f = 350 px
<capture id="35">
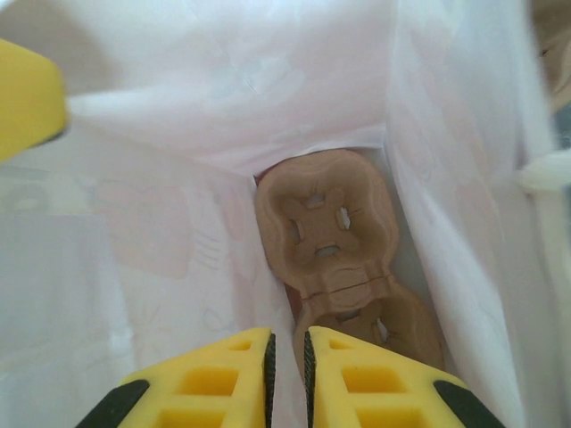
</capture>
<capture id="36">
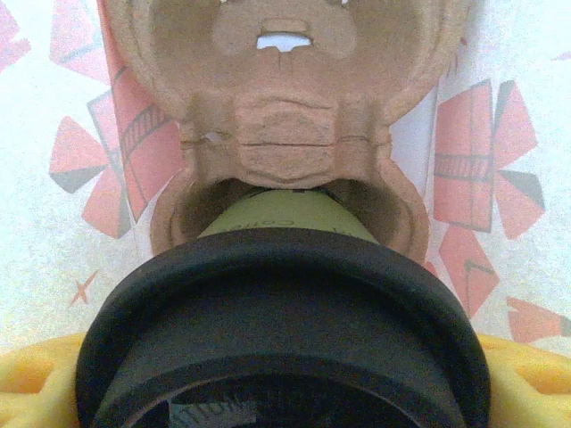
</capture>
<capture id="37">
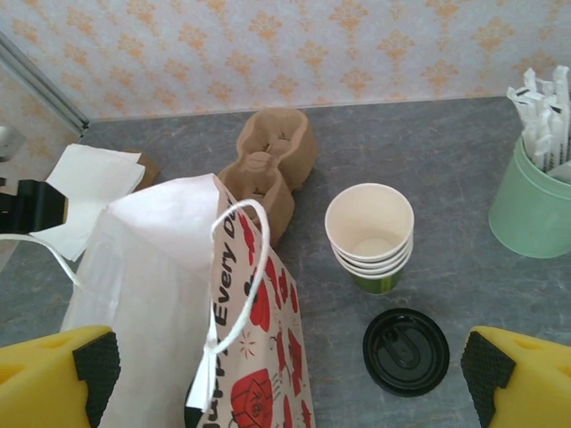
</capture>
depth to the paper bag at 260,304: 30.9 cm.
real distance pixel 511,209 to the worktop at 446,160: 16.3 cm.
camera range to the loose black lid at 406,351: 39.0 cm.
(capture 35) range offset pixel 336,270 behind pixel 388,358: 18.9 cm.
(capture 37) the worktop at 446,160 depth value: 55.2 cm.
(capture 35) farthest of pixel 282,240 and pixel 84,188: Pixel 282,240.
